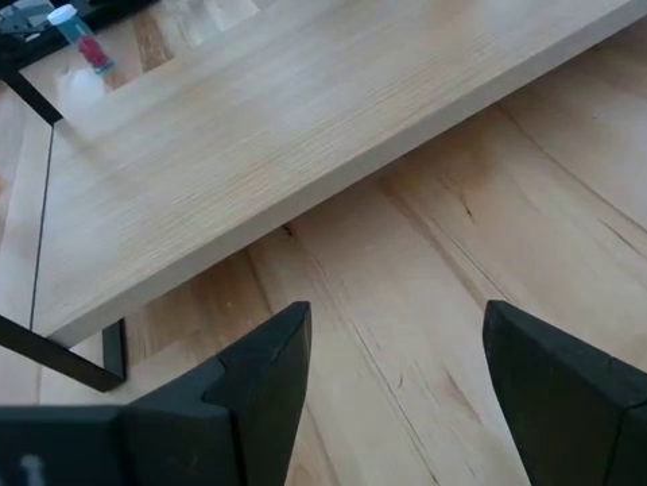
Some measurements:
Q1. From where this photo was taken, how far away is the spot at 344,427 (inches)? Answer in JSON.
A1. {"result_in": 6.4}

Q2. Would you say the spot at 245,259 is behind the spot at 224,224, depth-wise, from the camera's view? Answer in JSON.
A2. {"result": true}

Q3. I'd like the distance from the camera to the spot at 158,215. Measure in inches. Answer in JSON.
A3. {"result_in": 8.3}

